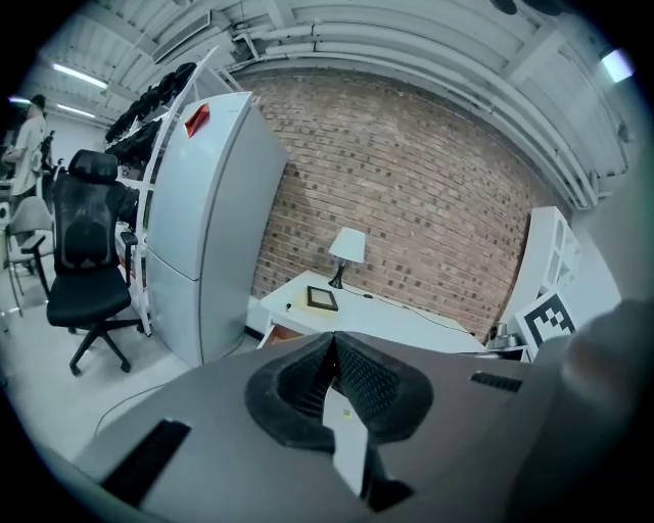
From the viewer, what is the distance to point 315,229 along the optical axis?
1.068 m

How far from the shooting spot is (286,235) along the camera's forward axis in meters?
1.098

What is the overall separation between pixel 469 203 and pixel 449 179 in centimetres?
24.7

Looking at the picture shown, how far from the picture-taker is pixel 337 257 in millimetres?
1076

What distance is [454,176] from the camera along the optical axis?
0.886 meters

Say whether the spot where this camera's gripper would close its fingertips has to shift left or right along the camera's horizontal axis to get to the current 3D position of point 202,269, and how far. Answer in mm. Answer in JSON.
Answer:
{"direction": "left", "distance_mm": 595}

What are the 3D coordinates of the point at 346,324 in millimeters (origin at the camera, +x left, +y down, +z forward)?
(-67, 255, 579)

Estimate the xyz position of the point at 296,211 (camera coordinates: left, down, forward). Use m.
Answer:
(0.236, -0.343, 1.067)

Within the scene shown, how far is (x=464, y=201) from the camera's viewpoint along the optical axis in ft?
2.955

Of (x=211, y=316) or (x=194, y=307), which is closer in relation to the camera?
(x=194, y=307)

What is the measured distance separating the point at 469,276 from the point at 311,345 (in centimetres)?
141.9

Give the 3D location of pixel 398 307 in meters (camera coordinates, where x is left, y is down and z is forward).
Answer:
(-0.441, 0.313, 0.929)

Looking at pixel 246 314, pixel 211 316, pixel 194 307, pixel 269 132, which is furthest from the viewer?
pixel 246 314

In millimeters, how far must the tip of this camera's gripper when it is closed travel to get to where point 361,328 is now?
535

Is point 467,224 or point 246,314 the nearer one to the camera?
point 467,224

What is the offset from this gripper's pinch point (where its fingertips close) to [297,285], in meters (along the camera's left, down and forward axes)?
(0.172, 0.080, 0.671)

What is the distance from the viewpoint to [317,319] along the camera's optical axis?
499 mm

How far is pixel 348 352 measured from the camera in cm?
8.6

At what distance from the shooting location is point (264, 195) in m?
0.882

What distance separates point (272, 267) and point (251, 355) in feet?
3.759

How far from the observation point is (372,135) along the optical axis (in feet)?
3.025

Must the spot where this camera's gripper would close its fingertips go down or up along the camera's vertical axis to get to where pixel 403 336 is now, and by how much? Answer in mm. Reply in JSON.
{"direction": "down", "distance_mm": 288}

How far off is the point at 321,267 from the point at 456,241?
1019 millimetres

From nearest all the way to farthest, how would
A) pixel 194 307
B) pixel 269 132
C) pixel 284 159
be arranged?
pixel 194 307 → pixel 269 132 → pixel 284 159

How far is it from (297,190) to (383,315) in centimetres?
98.7

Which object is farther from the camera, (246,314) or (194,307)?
(246,314)

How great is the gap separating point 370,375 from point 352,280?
1027mm
